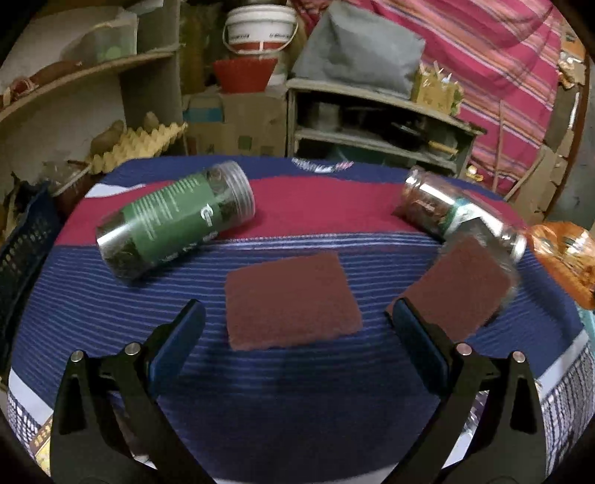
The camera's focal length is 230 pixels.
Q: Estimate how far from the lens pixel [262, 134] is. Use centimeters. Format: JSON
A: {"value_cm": 65.5}
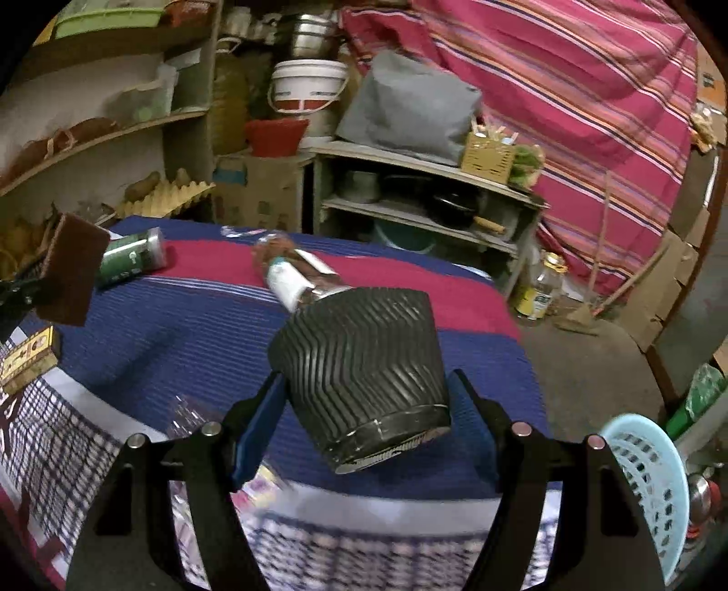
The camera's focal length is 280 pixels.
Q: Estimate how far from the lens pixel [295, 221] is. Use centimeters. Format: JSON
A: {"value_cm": 81.9}
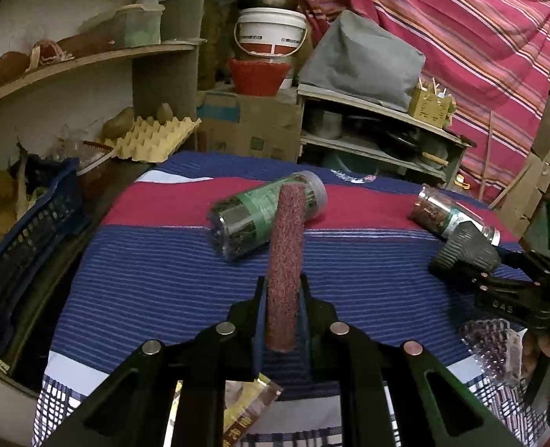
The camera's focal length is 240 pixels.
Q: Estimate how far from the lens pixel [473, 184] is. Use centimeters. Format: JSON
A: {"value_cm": 119.3}
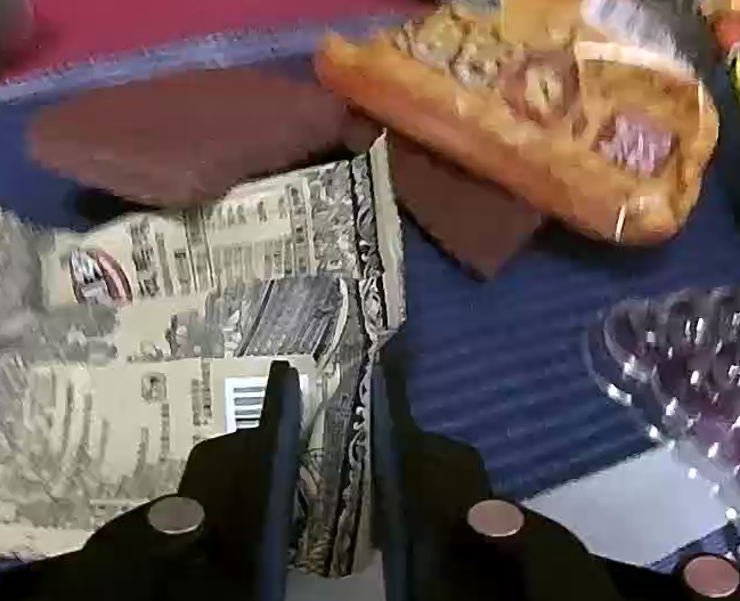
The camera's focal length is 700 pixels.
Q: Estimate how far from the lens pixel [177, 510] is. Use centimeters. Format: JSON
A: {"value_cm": 8.0}
